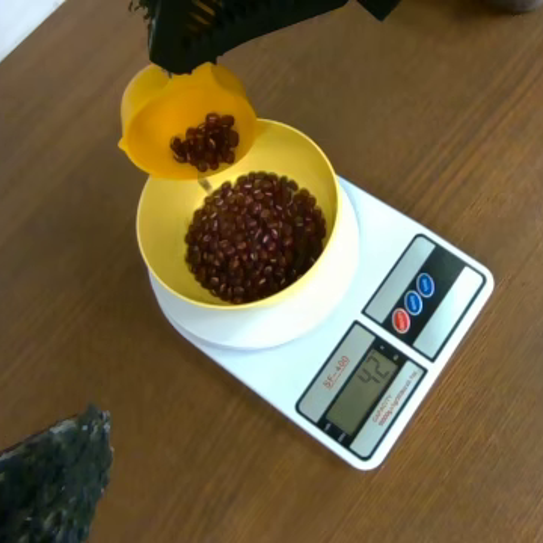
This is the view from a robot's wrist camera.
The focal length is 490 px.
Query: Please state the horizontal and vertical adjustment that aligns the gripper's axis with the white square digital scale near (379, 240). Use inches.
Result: right 1.0 in and down 2.1 in
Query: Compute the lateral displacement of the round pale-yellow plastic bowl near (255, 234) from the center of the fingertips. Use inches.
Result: left 2.2 in
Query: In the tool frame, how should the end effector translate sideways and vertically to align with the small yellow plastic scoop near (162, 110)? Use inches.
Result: left 3.2 in and up 1.6 in
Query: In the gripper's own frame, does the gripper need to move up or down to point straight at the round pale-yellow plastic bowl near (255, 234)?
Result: down
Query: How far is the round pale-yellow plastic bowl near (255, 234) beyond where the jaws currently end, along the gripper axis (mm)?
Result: 219 mm
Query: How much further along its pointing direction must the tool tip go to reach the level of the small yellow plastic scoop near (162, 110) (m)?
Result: 0.160 m
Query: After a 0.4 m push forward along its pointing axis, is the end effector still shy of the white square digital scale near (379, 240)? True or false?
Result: false
